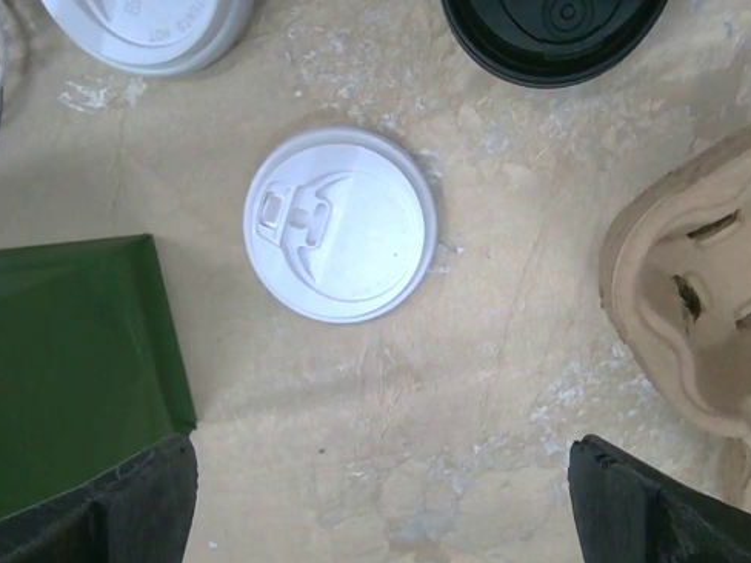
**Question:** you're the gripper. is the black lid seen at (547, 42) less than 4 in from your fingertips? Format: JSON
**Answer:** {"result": false}

